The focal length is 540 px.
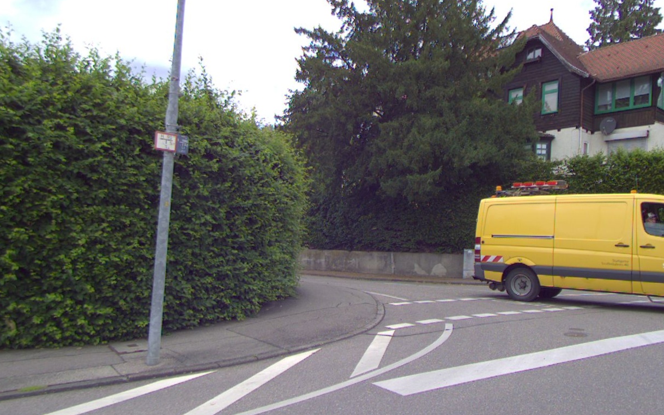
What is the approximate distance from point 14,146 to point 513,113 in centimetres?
1889

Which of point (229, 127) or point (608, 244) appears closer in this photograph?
point (229, 127)

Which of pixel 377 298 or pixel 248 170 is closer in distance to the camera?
pixel 248 170

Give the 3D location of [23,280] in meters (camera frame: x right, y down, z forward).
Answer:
(-4.05, 0.91, 6.87)

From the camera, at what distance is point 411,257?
24.6 metres

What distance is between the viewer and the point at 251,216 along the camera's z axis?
923 cm

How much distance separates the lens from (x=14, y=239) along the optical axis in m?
6.63

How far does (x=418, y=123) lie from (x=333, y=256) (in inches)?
359

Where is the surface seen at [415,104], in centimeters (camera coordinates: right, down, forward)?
(327, -390, 2145)

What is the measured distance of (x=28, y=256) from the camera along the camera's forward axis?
688 centimetres

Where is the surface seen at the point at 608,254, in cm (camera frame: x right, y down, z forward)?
(568, 93, 1128)

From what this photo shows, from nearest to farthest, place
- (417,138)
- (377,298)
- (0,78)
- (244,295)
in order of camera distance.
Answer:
(0,78)
(244,295)
(377,298)
(417,138)

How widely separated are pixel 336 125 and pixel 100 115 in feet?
58.3

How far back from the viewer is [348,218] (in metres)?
26.4

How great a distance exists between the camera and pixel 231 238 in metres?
8.56

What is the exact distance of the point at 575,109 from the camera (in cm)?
2953

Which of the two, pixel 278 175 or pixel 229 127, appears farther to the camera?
pixel 278 175

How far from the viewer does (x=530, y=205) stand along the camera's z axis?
40.8ft

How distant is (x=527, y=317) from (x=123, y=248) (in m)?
6.72

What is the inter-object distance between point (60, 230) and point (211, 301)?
2367 millimetres

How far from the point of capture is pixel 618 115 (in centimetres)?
2929

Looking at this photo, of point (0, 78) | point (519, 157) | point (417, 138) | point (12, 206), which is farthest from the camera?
point (519, 157)

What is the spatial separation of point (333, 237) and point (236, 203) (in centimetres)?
1845
